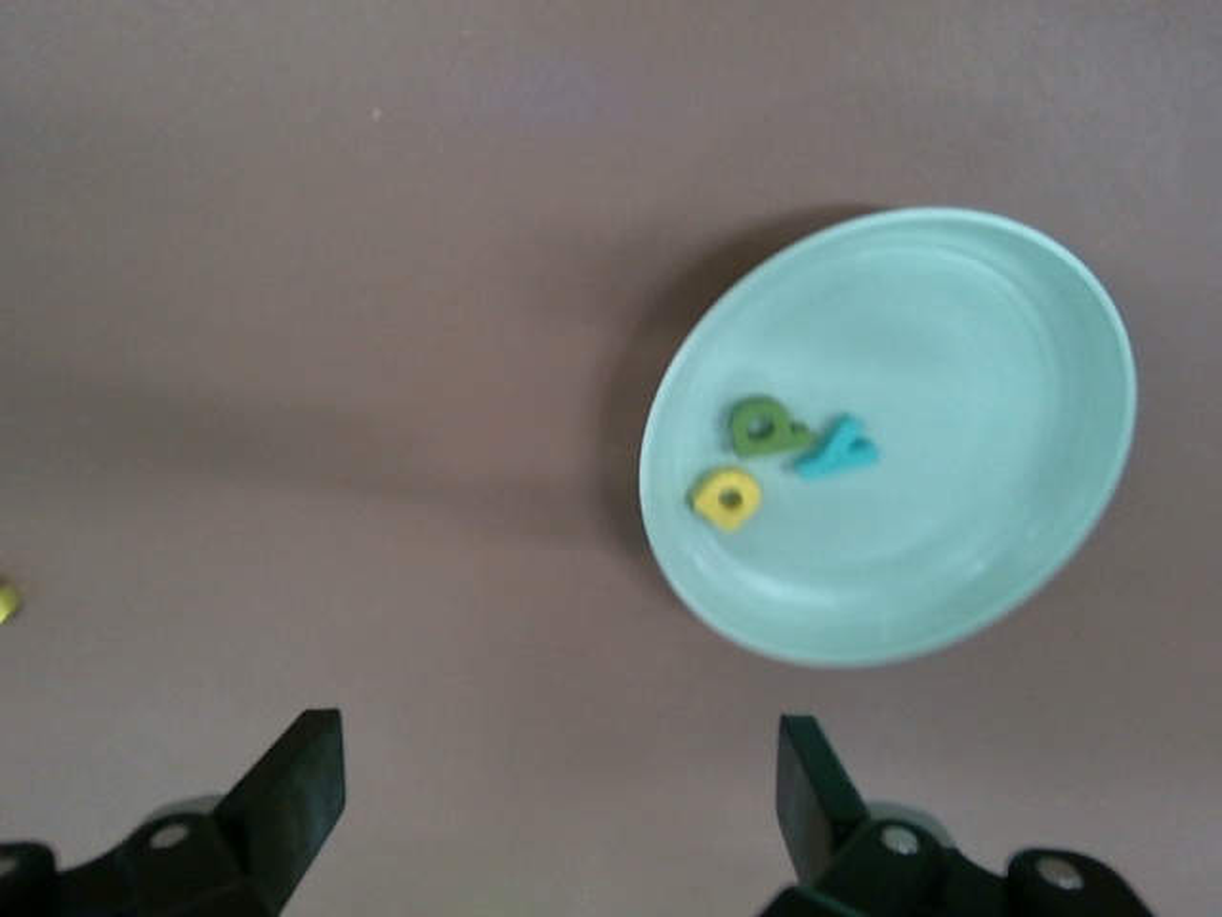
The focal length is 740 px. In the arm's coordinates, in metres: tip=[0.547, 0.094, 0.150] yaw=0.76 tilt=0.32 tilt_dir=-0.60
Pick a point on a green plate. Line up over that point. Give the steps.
Green plate: pixel (951, 329)
Where the gripper would land: (559, 449)
Gap right in the image: about 0.156 m
Gap up in the image: about 0.049 m
Image right, in the arm's axes = (cos(yaw), sin(yaw)) = (cos(0.76), sin(0.76)) = (0.725, 0.689)
Image up, in the arm's axes = (-sin(yaw), cos(yaw)) = (-0.689, 0.725)
Move = gap right * image right + gap up * image up = 0.156 * (0.725, 0.689) + 0.049 * (-0.689, 0.725) = (0.079, 0.143) m
Target = tip + move = (0.547, 0.094) + (0.079, 0.143) = (0.626, 0.237) m
Distance to move = sqrt(0.079^2 + 0.143^2) = 0.163 m
Lined up already (within 0.02 m)? 0.163 >= 0.02, so no
